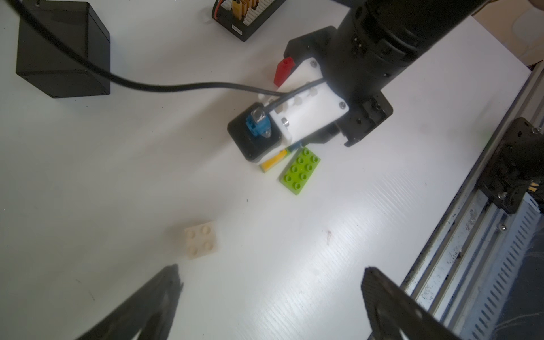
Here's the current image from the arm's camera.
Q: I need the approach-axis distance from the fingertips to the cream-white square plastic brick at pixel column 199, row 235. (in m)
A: Approximately 0.090m.
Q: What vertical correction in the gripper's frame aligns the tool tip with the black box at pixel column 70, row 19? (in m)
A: The gripper should go 0.136m up.
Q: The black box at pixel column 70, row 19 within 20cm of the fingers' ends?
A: no
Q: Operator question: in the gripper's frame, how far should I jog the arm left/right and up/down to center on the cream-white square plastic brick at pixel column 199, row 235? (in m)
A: Go 0.077m left and 0.064m down.
